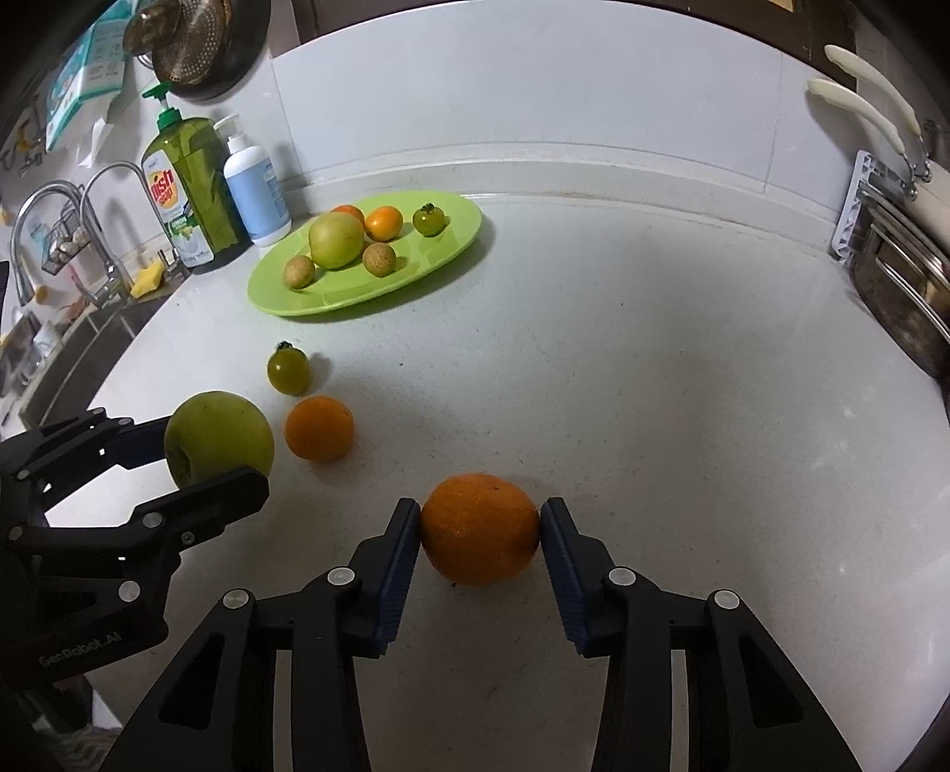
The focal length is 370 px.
Carrying the large orange at (480, 529) to the green tomato at (288, 372) means a horizontal move to the left in the frame.
The green tomato at (288, 372) is the target; the vertical direction the large orange at (480, 529) needs to travel in the image is up.
Sliding the large orange at (480, 529) over to the green plate at (428, 268) would move it in the image in this vertical direction: up.
the large orange at (480, 529) is the destination; in depth from the camera, the green plate at (428, 268) goes closer
the large orange at (480, 529) is the destination; in depth from the camera, the green tomato at (288, 372) goes closer
